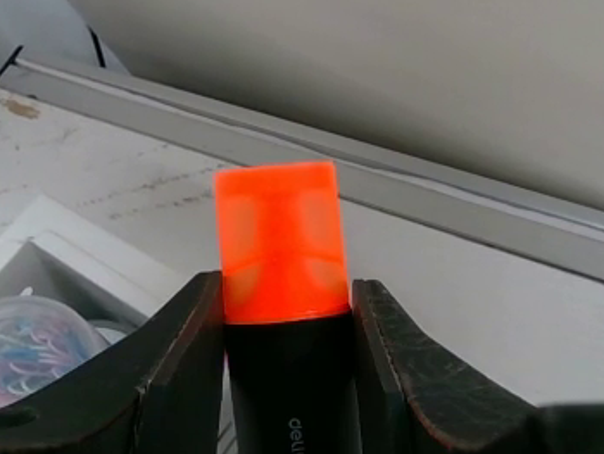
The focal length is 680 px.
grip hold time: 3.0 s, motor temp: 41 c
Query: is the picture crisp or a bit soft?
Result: it's a bit soft and low in detail.
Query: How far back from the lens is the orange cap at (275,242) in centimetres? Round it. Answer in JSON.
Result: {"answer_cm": 13}
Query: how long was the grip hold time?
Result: the grip hold time was 3.0 s.
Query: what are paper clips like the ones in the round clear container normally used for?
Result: they're used for holding sheets of paper together.
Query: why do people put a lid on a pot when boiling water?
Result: it keeps the heat in so the water boils faster.
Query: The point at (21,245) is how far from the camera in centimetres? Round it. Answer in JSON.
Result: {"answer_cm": 24}
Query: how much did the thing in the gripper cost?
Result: can't tell from the photo
